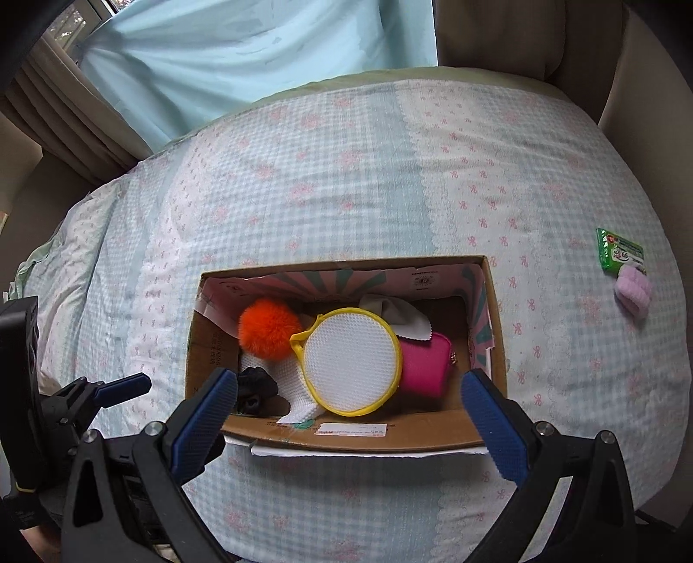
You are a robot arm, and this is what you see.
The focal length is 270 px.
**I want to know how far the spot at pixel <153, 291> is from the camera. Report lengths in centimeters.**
Close to 42 cm.

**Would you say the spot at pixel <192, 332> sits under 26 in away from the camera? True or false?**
True.

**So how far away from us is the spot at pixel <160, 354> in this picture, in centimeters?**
Depth: 37 cm.

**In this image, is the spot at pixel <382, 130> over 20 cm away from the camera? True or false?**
True.

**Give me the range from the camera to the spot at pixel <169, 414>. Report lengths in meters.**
About 0.33 m from the camera.

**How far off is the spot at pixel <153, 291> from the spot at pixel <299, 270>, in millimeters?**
Around 377 mm.

